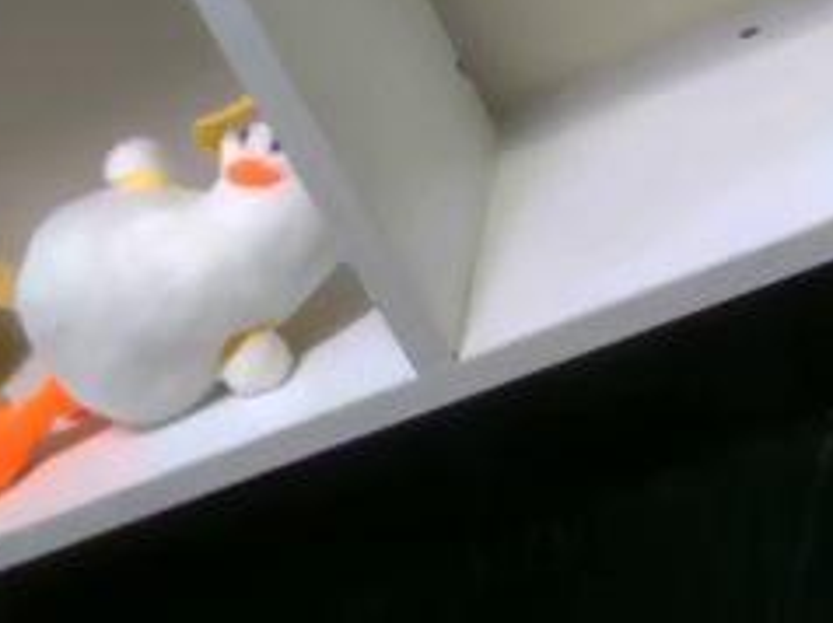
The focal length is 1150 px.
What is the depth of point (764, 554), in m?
0.34
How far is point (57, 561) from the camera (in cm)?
51.3
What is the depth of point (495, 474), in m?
0.43
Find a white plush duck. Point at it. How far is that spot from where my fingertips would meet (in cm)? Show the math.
Where the fingertips would meet: pixel (557, 584), depth ≈ 9.9 cm
White plush duck: pixel (166, 274), depth ≈ 34.6 cm
Ahead = object depth - fingertip depth = 34.6 - 9.9 = 24.7 cm
Right of the fingertips ≈ -11.7 cm
Down from the fingertips ≈ -1.8 cm
Distance = √(ahead² + right² + down²) = √(24.7² + (-11.7)² + (-1.8)²) = 27.4 cm
